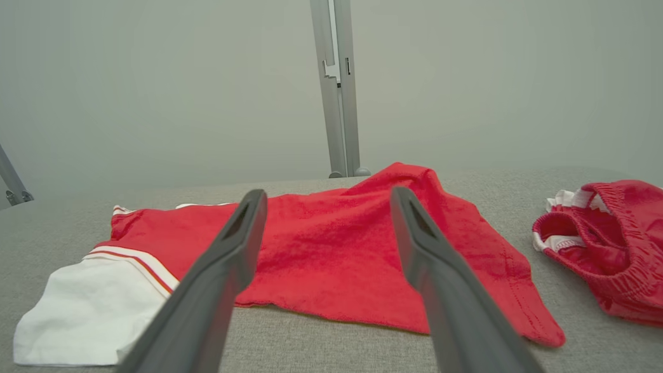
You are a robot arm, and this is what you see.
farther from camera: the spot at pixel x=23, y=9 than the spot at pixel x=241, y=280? yep
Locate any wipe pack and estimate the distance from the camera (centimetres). No wipe pack in view, so I can't say.
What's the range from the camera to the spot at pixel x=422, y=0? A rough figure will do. 60 centimetres
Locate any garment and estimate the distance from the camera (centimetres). x=330, y=250, 29 centimetres
